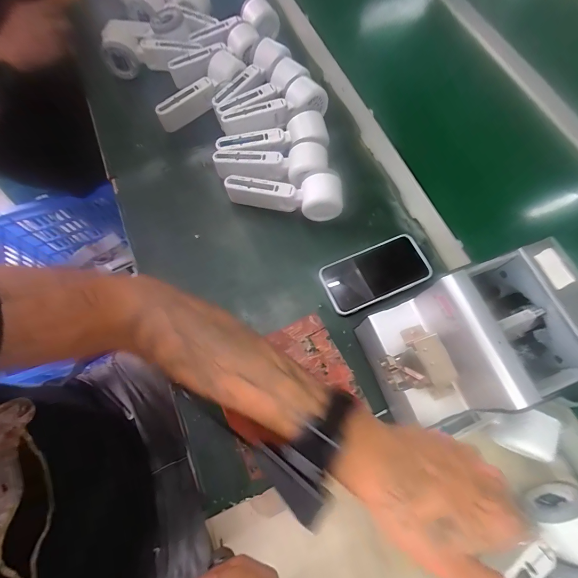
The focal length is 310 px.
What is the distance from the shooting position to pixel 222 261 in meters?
0.438

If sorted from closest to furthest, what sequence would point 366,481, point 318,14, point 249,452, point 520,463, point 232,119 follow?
point 366,481 → point 249,452 → point 520,463 → point 232,119 → point 318,14

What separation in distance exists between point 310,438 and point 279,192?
32.3 centimetres

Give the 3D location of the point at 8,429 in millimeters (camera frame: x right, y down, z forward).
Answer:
(-243, 122, 267)

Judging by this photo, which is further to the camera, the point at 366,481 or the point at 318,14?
the point at 318,14

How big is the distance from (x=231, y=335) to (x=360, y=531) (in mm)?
267

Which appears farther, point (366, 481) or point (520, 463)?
point (520, 463)

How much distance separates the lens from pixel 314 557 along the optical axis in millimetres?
328

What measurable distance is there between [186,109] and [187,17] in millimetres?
164

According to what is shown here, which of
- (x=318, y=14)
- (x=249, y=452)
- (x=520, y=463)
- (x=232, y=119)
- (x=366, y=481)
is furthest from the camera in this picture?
(x=318, y=14)

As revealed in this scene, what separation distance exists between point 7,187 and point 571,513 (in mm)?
1171

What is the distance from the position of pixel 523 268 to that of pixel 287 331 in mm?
249

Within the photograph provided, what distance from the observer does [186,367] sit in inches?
10.06

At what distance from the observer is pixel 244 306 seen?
419 mm

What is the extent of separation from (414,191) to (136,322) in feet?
1.426

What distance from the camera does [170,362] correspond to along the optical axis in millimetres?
258

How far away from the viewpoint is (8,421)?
0.265m

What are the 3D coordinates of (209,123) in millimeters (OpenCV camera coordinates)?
(-135, -283, 528)

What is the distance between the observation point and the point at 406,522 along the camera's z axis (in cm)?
21.0

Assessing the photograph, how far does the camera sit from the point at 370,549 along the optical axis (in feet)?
1.077

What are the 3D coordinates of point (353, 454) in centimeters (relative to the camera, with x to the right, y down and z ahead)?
(4.6, 11.9, 22.2)

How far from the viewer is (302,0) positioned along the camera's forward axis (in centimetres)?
85.8

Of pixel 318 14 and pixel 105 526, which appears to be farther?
pixel 318 14
